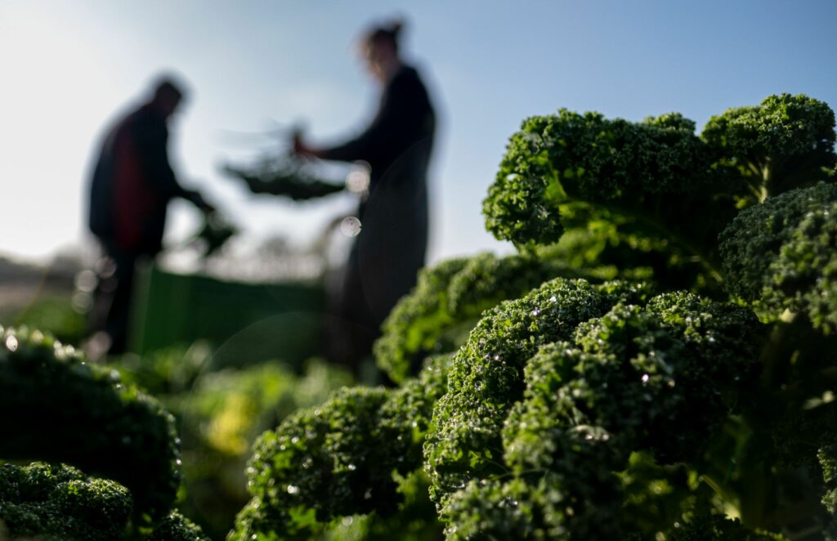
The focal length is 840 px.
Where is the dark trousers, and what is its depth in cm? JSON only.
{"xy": [114, 297], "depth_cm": 427.5}
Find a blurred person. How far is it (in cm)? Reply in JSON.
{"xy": [383, 199], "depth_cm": 341.6}
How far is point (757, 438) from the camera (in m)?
1.58
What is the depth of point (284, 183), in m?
3.73
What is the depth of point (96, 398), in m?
1.46
